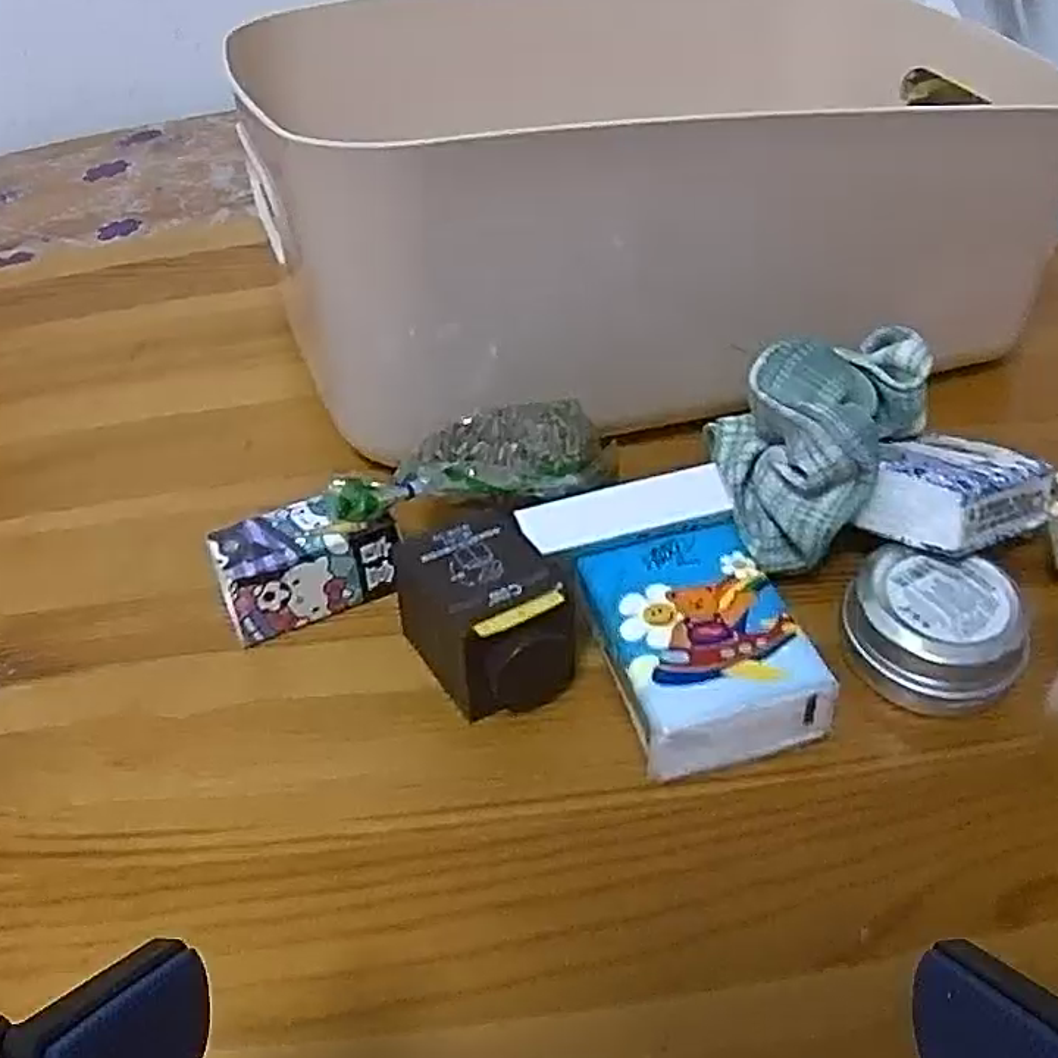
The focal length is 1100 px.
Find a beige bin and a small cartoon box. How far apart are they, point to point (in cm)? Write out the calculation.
Beige bin: pixel (654, 215), depth ≈ 27.9 cm
Small cartoon box: pixel (297, 572), depth ≈ 28.6 cm
Gap across the image ≈ 13.7 cm
Depth gap = 28.6 - 27.9 = 0.7 cm
Total distance = √(gap across the image² + depth gap²) = √(13.7² + 0.7²) = 13.7 cm
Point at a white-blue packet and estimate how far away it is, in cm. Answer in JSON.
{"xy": [960, 492], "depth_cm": 27.2}
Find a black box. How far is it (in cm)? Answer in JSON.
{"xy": [482, 626], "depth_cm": 25.5}
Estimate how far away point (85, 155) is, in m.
0.570
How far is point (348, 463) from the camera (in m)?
0.348
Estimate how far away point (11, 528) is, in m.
0.330
